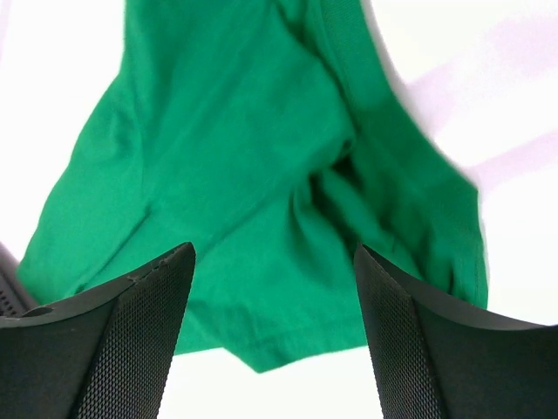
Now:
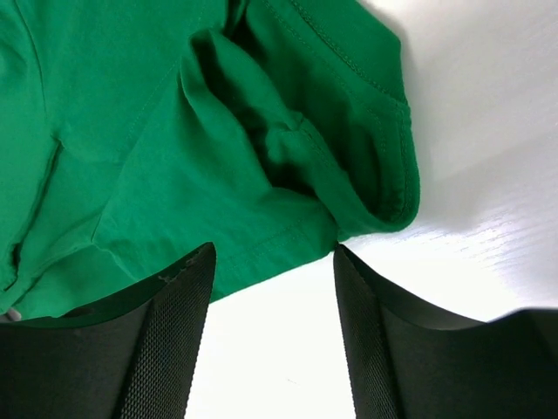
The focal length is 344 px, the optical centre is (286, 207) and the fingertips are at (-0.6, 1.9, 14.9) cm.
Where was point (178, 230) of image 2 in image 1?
[257, 299]
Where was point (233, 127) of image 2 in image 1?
[332, 240]
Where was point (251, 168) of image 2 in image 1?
[344, 270]
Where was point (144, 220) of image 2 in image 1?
[225, 288]
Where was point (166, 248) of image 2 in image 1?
[243, 313]
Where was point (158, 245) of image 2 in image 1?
[234, 310]
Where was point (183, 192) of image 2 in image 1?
[274, 276]
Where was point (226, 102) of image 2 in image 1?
[330, 219]
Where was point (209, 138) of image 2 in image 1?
[311, 247]
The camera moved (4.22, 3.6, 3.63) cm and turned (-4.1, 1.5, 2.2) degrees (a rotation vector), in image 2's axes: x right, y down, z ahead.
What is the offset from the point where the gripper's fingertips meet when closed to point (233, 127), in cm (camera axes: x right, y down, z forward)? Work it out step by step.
Match in image 1: (332, 240)
Lens distortion: small
Corrected for the turn = (332, 240) rotated by (4.1, -1.5, -2.2) degrees = (323, 214)
Shift in x = 323 − 233 = 90 px
Pixels from centre = 323 − 286 = 37 px
Depth = (focal length × move right − pixels from centre × move ahead) / shift = (344 × 4.22 − 37 × 3.63) / 90 = (1451.68 − 134.31) / 90 = 1317.37 / 90 = 14.6 cm
Right of the camera = (x − centre x) × depth / focal length = (233 − 286) × 14.6 / 344 = -2.2 cm
Down from the camera = (y − centre y) × depth / focal length = (127 − 207) × 14.6 / 344 = -3.4 cm
From the fingertips = (right, down, depth) − fingertips = (-2.2, -3.4, 14.6) − (-0.6, 1.9, 14.9) = (-1.6, -5.3, -0.3) cm
Between the fingers? no
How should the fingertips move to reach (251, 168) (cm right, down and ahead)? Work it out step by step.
Match in image 1: (344, 270)
Lens distortion: small
Corrected for the turn = (344, 270) rotated by (4.1, -1.5, -2.2) degrees = (336, 243)
Shift in x = 336 − 251 = 85 px
Pixels from centre = 336 − 286 = 50 px
Depth = (focal length × move right − pixels from centre × move ahead) / shift = (344 × 4.22 − 50 × 3.63) / 85 = (1451.68 − 181.5) / 85 = 1270.18 / 85 = 14.9 cm
Right of the camera = (x − centre x) × depth / focal length = (251 − 286) × 14.9 / 344 = -1.5 cm
Down from the camera = (y − centre y) × depth / focal length = (168 − 207) × 14.9 / 344 = -1.7 cm
From the fingertips = (right, down, depth) − fingertips = (-1.5, -1.7, 14.9) − (-0.6, 1.9, 14.9) = (-0.9, -3.6, 0.0) cm
Between the fingers? no
